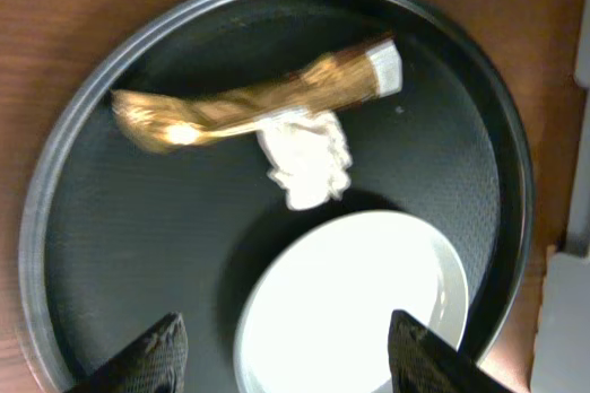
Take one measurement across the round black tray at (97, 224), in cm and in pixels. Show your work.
True span ≈ 34.8 cm
Edges: (27, 199), (534, 199)
Span in pixels = 534 - 27 = 507 px
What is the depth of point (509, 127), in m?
0.278
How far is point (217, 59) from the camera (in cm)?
21.2
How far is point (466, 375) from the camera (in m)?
0.062
